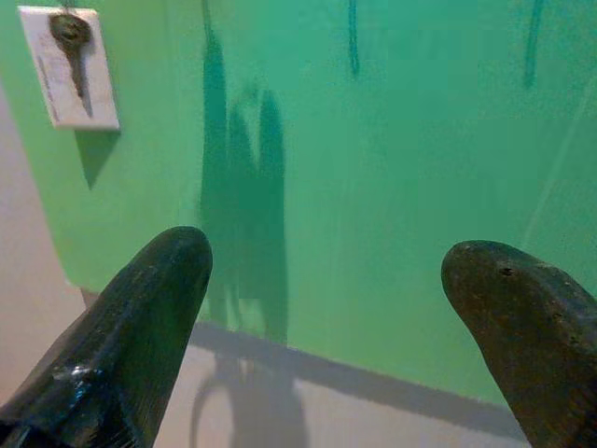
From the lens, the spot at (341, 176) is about 26.4 centimetres away.
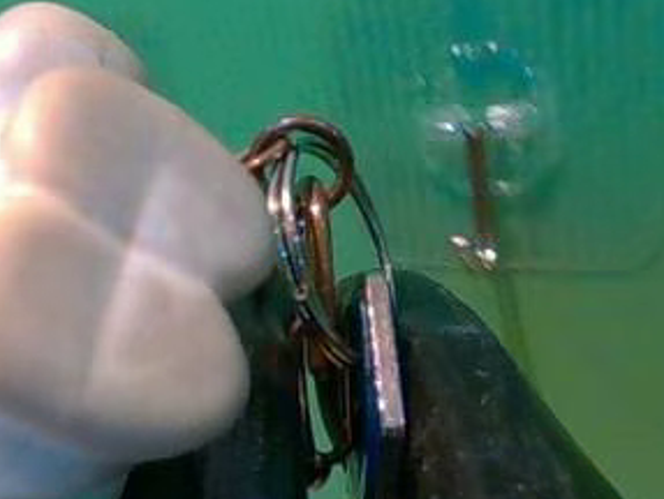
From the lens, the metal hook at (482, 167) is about 15.7 centimetres away.
